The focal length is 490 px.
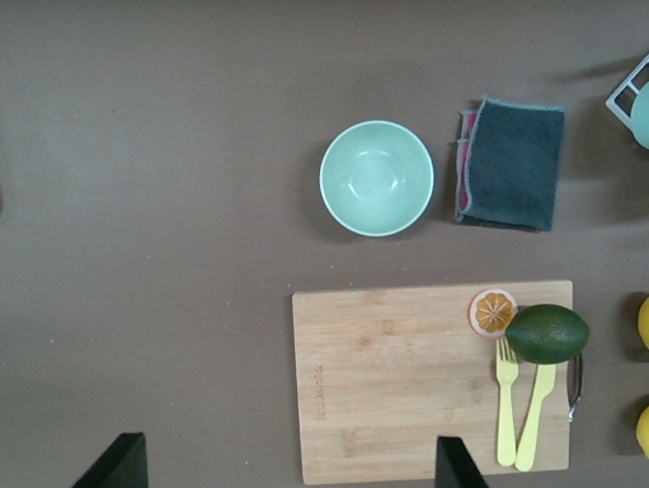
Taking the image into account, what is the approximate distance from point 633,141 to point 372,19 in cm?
33.4

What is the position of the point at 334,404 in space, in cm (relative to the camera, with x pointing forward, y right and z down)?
(58.0, 1.2, 19.3)

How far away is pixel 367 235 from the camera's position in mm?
579

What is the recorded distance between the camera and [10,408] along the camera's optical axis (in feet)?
1.939

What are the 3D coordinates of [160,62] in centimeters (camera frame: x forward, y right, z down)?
(56.3, -18.5, -20.3)

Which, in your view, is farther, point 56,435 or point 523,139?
point 56,435

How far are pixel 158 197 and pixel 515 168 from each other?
16.11 inches

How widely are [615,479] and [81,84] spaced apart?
80.6cm

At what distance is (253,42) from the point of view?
0.562m

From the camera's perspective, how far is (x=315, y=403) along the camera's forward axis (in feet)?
1.904

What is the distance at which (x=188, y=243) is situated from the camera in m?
0.578

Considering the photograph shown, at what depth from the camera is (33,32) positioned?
1.835 ft

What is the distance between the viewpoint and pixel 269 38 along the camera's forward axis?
22.14 inches

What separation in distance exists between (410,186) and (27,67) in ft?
1.480

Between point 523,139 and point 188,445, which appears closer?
point 523,139

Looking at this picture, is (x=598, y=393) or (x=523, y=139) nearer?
(x=523, y=139)

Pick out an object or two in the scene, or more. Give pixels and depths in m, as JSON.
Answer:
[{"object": "cutting board", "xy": [414, 381], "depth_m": 0.578}]

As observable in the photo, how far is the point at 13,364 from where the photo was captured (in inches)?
23.11
